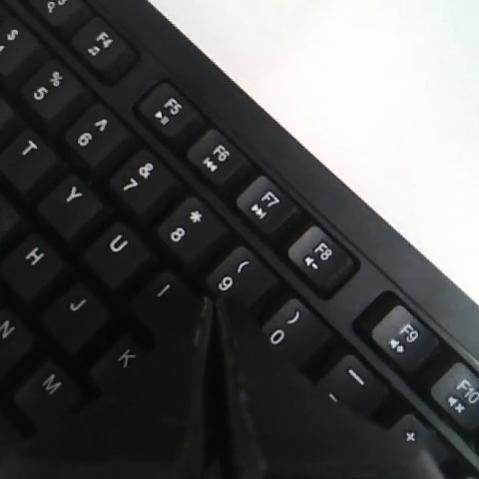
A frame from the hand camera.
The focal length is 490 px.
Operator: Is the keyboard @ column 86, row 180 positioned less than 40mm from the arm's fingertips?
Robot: No
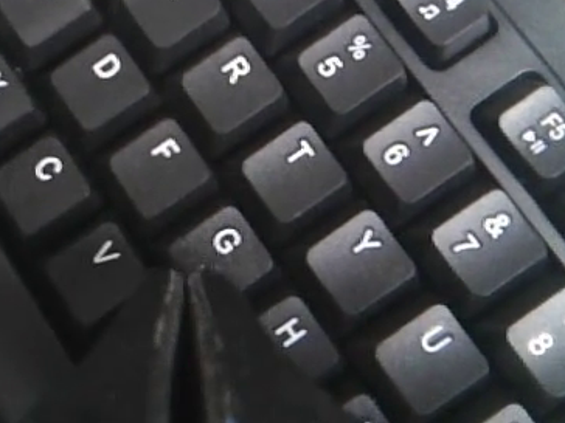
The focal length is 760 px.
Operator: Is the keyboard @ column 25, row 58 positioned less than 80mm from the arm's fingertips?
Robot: Yes
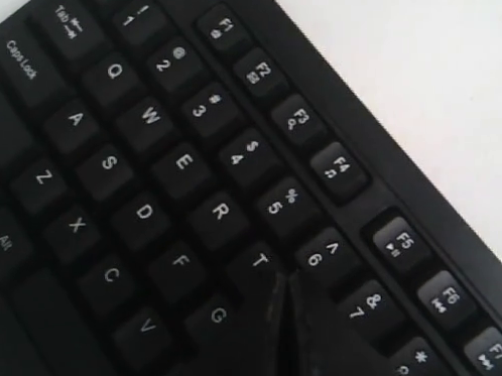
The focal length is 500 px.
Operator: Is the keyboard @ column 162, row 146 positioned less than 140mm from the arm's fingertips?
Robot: Yes
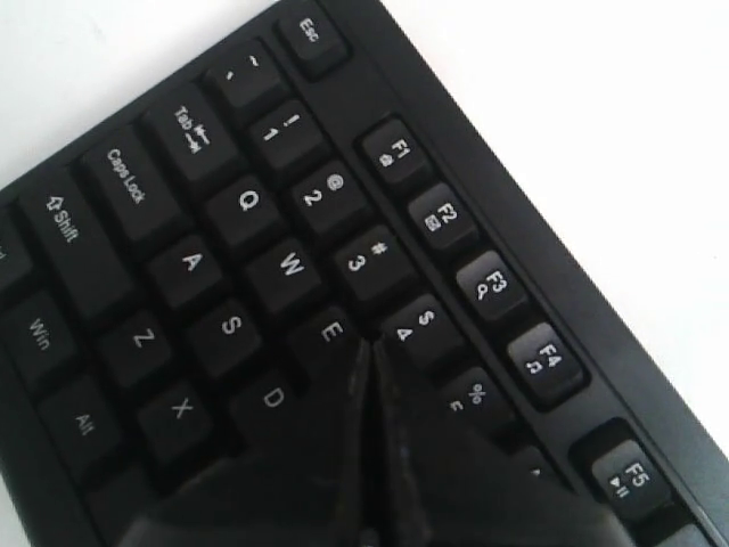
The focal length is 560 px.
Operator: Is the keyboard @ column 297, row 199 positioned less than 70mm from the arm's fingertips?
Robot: Yes
